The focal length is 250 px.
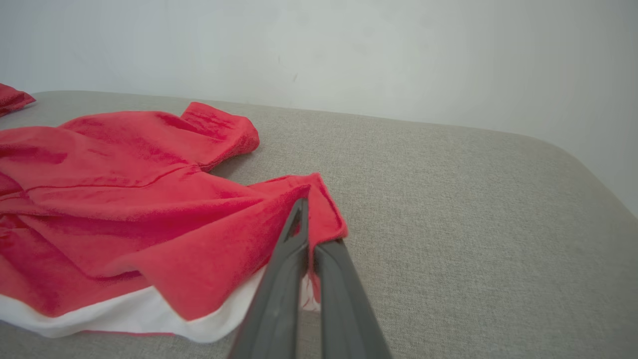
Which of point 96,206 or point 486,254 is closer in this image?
point 96,206

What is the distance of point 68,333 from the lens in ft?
0.463

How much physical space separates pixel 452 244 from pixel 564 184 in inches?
7.96

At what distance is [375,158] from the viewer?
0.926 feet

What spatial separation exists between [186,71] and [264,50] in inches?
8.00

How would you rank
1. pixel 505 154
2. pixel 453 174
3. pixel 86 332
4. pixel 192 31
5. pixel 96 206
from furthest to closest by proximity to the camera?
pixel 192 31
pixel 505 154
pixel 453 174
pixel 96 206
pixel 86 332

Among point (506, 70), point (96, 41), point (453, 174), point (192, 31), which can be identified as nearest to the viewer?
point (453, 174)

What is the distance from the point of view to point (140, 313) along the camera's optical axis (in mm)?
143

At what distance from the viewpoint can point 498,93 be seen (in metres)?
0.454

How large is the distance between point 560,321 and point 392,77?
0.436 meters

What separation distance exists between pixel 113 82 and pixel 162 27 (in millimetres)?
236

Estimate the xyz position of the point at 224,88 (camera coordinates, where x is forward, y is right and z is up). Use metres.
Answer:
(0.559, -0.213, 0.209)

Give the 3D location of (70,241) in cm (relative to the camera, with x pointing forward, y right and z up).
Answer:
(16.6, -17.5, -4.4)

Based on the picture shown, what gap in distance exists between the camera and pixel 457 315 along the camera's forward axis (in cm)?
15.9

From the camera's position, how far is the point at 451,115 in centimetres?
49.5

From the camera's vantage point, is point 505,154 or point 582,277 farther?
point 505,154

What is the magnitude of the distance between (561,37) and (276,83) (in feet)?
1.697

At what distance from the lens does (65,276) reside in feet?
0.506

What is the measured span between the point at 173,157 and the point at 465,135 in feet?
1.235

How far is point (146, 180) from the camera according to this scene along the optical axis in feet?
0.617

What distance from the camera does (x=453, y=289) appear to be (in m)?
0.172

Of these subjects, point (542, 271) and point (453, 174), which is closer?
point (542, 271)

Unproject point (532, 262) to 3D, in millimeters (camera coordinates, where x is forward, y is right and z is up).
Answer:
(191, 174, -67)
